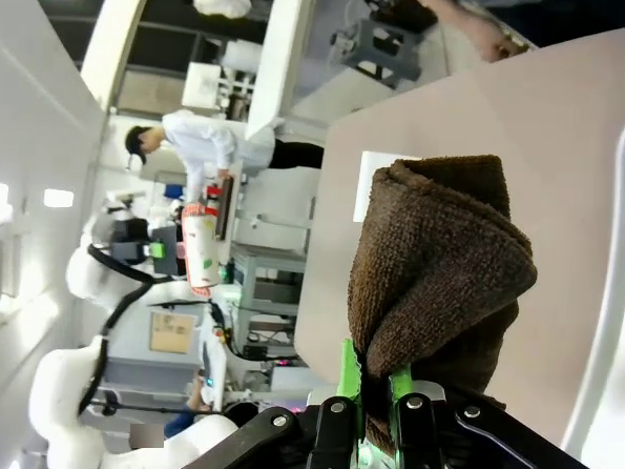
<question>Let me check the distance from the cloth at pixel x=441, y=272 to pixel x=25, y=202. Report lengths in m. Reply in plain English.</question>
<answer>Approximately 3.43 m.</answer>
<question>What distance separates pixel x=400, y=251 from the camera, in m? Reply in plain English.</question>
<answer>Looks like 0.11 m.</answer>
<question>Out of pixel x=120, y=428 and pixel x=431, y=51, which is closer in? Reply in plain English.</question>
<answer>Pixel x=431, y=51 sits closer.</answer>
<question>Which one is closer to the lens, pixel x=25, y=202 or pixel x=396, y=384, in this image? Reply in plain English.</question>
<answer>That would be pixel x=396, y=384.</answer>
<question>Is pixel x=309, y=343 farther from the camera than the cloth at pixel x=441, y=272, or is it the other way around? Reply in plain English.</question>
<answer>Pixel x=309, y=343 is farther.</answer>
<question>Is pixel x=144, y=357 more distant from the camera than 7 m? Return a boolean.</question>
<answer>False</answer>
